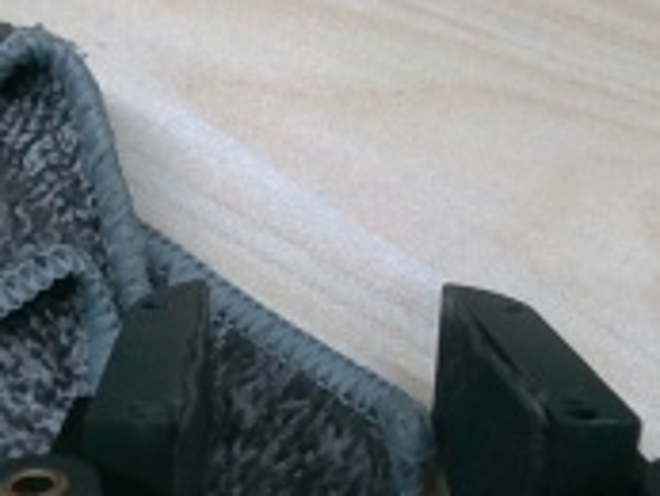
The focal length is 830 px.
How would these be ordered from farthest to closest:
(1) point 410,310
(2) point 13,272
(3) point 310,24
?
(3) point 310,24 > (1) point 410,310 > (2) point 13,272

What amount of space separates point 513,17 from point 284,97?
0.043m

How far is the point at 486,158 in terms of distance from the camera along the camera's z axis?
13.5 centimetres

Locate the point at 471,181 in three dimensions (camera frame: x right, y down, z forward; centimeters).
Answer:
(2.2, -1.0, 13.3)

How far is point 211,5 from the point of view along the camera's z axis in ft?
0.479

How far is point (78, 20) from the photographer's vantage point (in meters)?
0.143

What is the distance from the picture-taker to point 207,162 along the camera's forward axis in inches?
5.16

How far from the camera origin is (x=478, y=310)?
0.089 meters

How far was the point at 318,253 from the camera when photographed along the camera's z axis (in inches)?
4.91

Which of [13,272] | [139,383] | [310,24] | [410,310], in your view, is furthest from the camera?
[310,24]

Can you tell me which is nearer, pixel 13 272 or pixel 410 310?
pixel 13 272

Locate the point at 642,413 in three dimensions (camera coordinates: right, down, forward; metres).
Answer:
(0.043, 0.023, 0.117)

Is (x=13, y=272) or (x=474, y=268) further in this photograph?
(x=474, y=268)

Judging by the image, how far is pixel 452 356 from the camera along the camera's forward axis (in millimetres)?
90

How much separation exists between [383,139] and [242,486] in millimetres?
65

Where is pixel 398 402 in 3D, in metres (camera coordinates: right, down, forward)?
(0.008, 0.018, 0.095)

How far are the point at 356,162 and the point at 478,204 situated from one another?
0.78 inches

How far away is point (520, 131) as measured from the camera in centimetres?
13.7

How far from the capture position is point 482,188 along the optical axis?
132 mm

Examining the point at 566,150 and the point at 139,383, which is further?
the point at 566,150

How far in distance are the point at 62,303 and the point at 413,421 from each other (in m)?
0.043

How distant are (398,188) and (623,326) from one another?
0.126 feet

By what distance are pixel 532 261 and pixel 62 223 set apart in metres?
0.068
